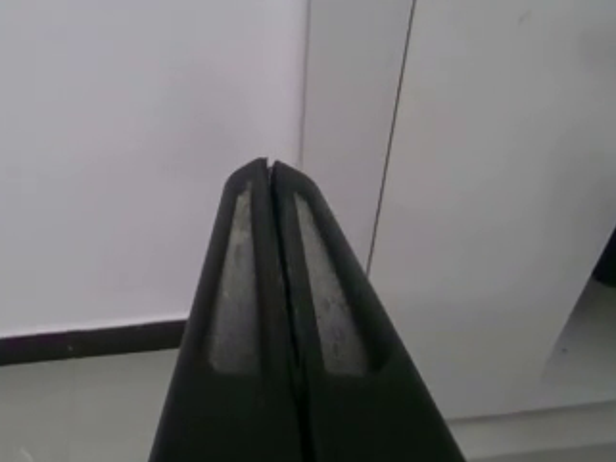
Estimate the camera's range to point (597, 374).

~80.5 cm

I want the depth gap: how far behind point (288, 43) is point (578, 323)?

~22.7 cm

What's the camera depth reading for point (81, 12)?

~55.3 cm

